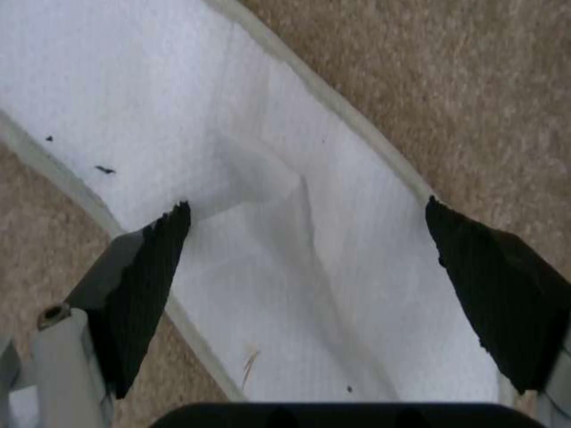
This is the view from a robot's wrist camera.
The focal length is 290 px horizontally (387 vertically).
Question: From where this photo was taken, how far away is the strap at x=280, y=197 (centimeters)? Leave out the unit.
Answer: 13.0

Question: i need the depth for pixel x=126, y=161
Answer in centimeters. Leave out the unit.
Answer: 13.3

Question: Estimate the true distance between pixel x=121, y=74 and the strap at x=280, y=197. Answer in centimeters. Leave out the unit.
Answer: 8.3

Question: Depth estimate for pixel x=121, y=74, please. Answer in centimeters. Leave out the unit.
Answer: 13.0

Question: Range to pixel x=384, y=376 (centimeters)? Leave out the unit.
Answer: 14.4

